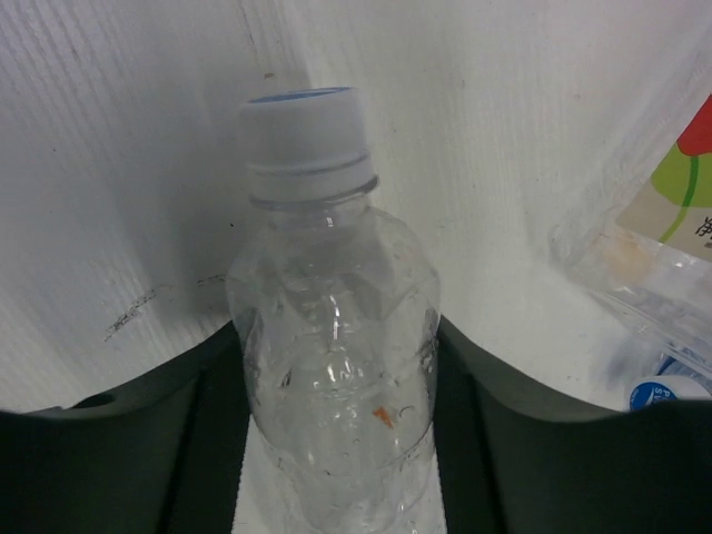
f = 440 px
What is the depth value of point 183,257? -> 13.8 centimeters.
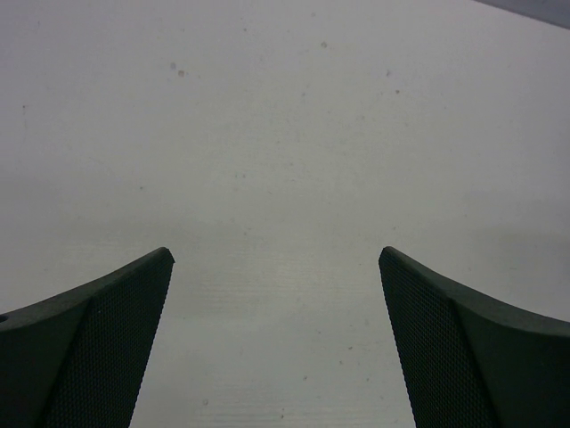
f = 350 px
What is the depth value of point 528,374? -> 6.3 centimeters.
